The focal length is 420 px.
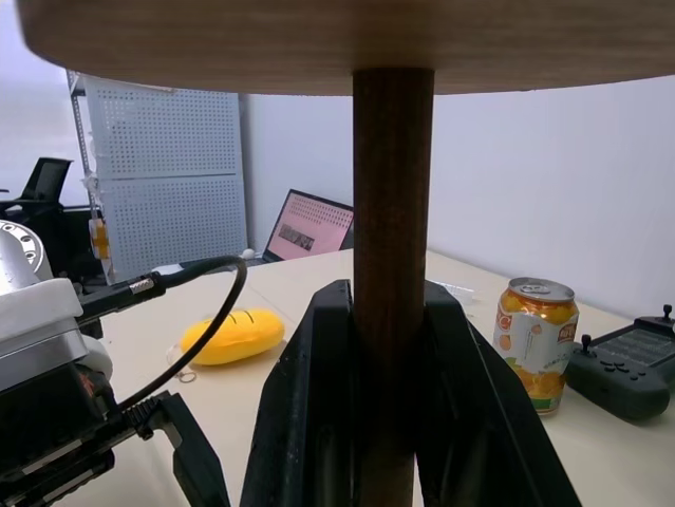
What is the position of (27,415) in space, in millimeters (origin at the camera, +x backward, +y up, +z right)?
(-132, -53, -100)

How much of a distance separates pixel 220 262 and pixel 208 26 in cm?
17.5

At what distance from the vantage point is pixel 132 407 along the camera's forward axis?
0.198 metres

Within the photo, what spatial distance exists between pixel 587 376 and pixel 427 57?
43.6cm

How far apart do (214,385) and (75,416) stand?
0.281m

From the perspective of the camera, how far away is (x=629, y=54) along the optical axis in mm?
60

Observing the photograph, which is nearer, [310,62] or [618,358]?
[310,62]

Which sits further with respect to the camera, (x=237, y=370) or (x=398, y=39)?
(x=237, y=370)

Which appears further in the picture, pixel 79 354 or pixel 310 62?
pixel 79 354

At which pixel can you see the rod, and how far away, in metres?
(392, 211), 0.066 metres

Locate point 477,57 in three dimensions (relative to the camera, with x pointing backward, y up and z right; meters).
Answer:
(-0.060, 0.028, 0.020)

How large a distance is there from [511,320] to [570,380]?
0.116 meters

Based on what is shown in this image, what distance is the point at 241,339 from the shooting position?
0.433m

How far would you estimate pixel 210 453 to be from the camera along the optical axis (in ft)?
0.622

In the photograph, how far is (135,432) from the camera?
0.649 feet

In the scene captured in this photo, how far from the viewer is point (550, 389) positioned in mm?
361

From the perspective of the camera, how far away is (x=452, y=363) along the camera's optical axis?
2.52 inches

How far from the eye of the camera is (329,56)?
0.191ft
